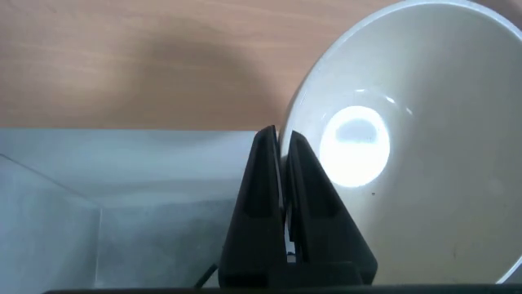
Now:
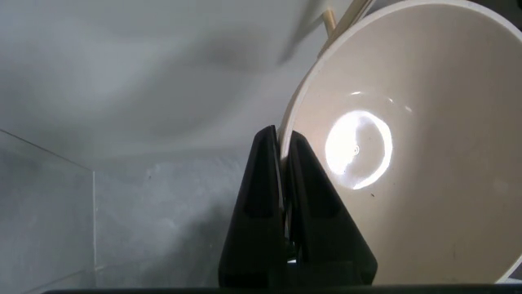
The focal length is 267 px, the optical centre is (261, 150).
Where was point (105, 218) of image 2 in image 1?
[105, 243]
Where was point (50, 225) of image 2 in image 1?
[72, 250]
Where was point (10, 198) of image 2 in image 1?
[57, 231]
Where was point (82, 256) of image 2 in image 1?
[85, 275]
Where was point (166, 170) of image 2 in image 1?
[159, 206]
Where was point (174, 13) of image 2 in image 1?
[198, 163]
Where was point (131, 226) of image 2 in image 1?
[125, 251]
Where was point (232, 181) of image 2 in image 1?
[211, 218]
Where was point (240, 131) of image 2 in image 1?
[223, 191]
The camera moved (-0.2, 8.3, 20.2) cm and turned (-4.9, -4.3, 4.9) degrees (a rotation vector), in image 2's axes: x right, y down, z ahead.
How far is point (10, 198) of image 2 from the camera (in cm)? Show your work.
In image 1: (57, 231)
Lens distortion: too large to triangulate
Depth by eye ≈ 37.6 cm
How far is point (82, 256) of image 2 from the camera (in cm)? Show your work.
In image 1: (85, 275)
Lens distortion: small
Corrected for the turn = (85, 275) rotated by (4.9, 4.3, -4.9) degrees = (127, 256)
Disparity in x = 127 − 82 = 45 px
Pixels from centre = 127 − 261 = -134 px
Depth = (focal length × move right − pixels from centre × move ahead) ÷ disparity = (267 × (-0.2) − (-134) × 20.2) ÷ 45 = (-53.4 − (-2706.8)) ÷ 45 = 2653.4 ÷ 45 = 59.0 cm
